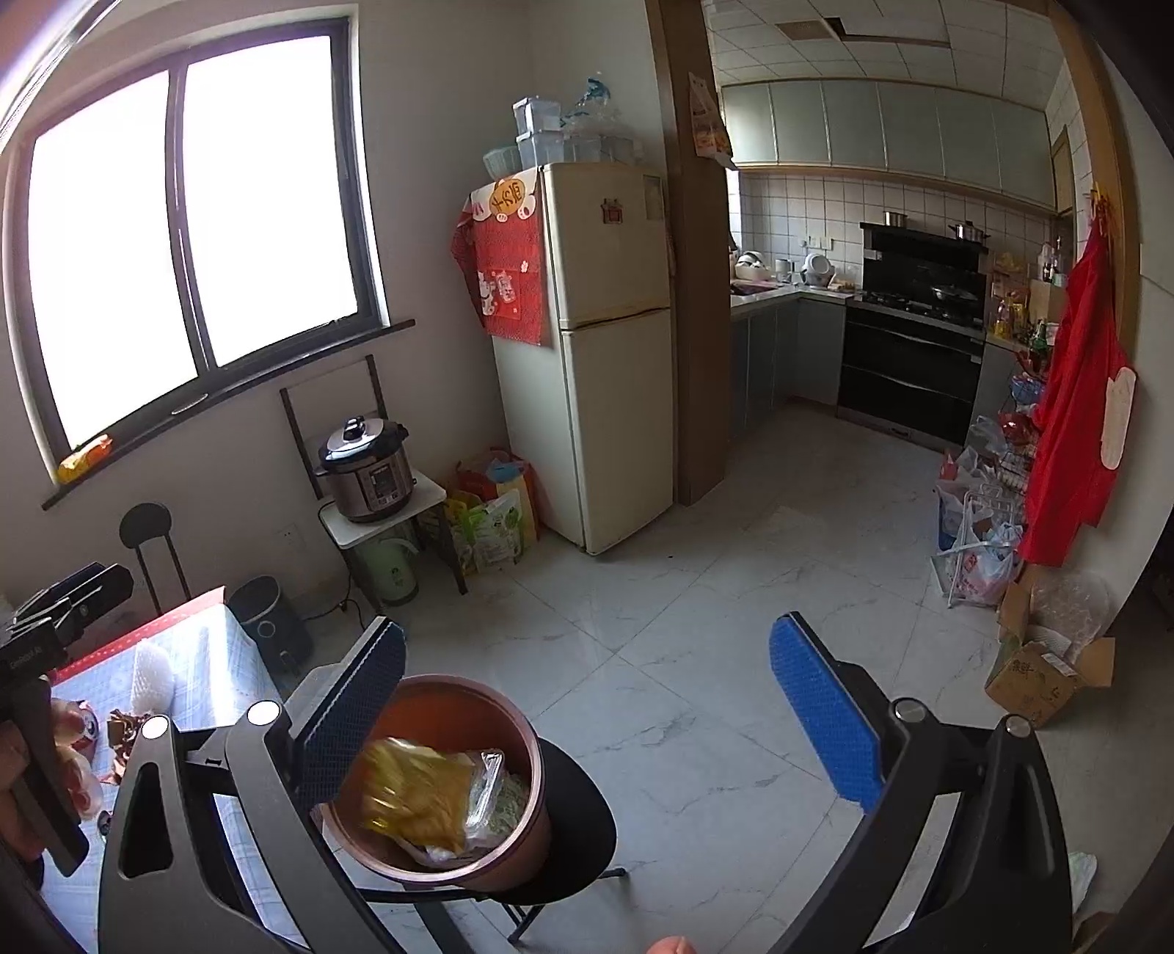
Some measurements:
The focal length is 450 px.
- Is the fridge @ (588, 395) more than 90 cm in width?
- No
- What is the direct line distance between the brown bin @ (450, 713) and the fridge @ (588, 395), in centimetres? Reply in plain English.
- The brown bin @ (450, 713) and the fridge @ (588, 395) are 107.8 cm apart.
